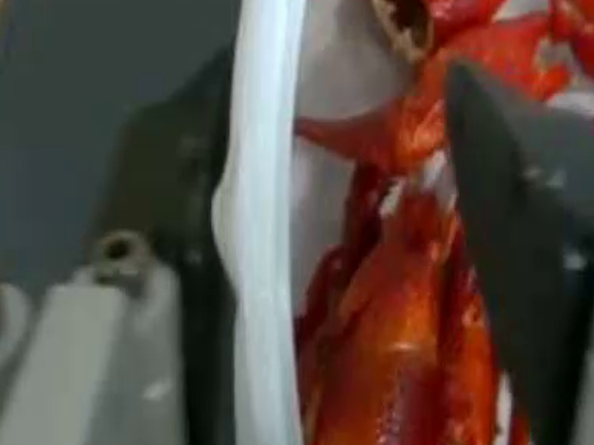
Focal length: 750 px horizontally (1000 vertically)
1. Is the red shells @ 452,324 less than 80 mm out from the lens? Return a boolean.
False
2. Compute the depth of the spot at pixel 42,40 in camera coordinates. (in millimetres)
About 167 mm from the camera.
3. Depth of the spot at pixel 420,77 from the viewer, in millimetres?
The camera is 162 mm from the spot at pixel 420,77.
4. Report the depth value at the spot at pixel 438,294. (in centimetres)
Maybe 15.3 cm.
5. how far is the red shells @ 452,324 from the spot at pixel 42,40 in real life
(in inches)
My estimate is 4.0 in.
